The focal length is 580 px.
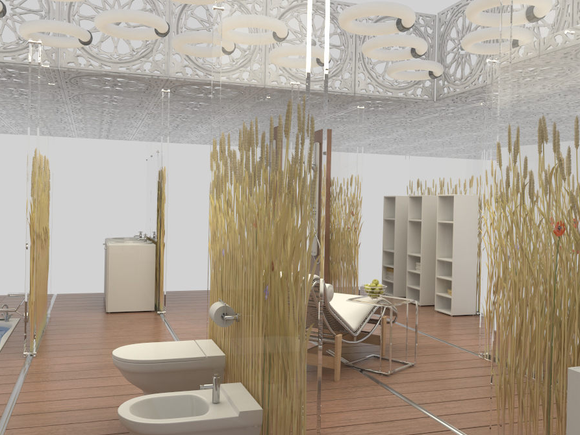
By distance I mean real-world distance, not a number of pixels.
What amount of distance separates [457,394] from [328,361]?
36.8 inches

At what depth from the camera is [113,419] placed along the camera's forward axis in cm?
341

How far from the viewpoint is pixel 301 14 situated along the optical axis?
7.15ft

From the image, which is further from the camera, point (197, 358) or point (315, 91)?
point (197, 358)

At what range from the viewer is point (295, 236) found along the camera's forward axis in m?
2.20

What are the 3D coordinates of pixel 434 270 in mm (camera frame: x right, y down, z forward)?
(1925, 704, 7705)

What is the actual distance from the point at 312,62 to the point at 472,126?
5.44 metres

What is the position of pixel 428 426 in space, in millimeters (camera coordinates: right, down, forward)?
(816, 1236, 3425)

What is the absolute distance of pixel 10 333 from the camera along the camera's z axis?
18.0ft

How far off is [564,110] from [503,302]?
0.99 meters

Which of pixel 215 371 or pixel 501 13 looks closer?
pixel 501 13

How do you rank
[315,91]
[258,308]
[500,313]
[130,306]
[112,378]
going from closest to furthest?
1. [315,91]
2. [258,308]
3. [500,313]
4. [112,378]
5. [130,306]

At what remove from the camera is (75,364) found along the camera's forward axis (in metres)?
4.53

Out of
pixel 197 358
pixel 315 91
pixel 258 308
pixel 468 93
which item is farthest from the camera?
pixel 468 93

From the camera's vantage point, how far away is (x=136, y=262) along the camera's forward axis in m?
6.73

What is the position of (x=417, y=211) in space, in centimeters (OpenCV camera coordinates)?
(176, -9, 800)

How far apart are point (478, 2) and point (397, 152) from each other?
1065cm

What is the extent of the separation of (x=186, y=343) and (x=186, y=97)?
17.1 ft

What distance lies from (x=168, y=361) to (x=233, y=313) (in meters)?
0.48

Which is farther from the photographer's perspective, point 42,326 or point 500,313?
point 42,326

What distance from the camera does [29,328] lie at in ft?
16.1

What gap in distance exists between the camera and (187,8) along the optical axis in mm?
6964

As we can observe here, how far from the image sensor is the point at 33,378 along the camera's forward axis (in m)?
4.14
